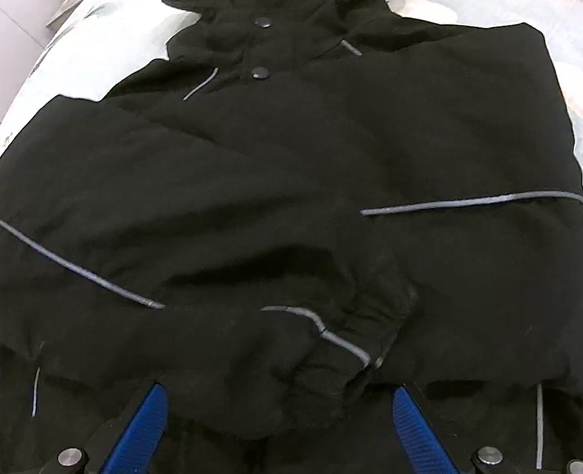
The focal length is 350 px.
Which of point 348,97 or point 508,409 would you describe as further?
point 348,97

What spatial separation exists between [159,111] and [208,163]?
13.8 centimetres

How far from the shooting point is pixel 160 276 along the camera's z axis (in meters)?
0.181

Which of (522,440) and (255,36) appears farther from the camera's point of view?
(255,36)

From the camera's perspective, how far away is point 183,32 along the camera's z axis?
31.0cm

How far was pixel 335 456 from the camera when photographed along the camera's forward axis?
15.9 cm

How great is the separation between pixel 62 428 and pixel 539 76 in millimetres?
444

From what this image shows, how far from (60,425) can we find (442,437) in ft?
0.941

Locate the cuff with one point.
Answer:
(356,336)

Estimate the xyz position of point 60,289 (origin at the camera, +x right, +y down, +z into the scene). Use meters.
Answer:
(-0.145, 0.027, 0.178)

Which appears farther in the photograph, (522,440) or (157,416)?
(522,440)

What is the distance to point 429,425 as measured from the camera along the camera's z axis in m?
0.077

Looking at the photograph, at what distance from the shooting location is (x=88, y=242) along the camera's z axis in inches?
7.20

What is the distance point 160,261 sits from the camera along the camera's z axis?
18.4 centimetres

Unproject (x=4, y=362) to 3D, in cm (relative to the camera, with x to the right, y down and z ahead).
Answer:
(-27.6, 10.5, 22.6)

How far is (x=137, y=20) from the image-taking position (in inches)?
19.24

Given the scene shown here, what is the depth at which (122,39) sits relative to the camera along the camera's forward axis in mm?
468

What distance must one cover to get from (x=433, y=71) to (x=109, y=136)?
9.29 inches
